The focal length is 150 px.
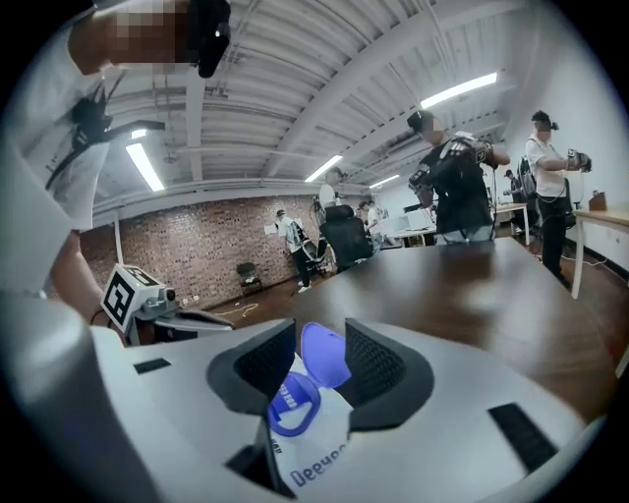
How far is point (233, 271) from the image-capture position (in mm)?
3178

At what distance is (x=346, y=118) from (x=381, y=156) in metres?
2.079

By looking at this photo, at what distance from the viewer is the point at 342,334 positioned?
291mm

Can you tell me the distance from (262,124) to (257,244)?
8.564 feet

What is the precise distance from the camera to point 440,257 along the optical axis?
20.79 inches

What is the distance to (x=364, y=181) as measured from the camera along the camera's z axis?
5137 millimetres

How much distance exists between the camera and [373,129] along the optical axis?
8.482ft

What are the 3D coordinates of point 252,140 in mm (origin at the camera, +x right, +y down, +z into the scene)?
(-1159, -2000, 2295)

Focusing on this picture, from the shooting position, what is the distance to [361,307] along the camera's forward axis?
378 mm

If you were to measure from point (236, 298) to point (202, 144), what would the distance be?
321.8cm

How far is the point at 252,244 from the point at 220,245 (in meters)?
0.747

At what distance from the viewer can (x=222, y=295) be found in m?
2.961

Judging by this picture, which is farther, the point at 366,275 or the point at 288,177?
the point at 288,177

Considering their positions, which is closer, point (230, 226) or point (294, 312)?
point (294, 312)

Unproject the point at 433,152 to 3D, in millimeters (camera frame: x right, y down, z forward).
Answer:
(739, -589, 671)

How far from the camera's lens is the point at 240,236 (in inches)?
131.92

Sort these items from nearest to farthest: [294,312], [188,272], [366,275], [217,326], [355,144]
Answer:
1. [217,326]
2. [294,312]
3. [366,275]
4. [188,272]
5. [355,144]

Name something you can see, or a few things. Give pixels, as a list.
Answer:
- lid [324, 356]
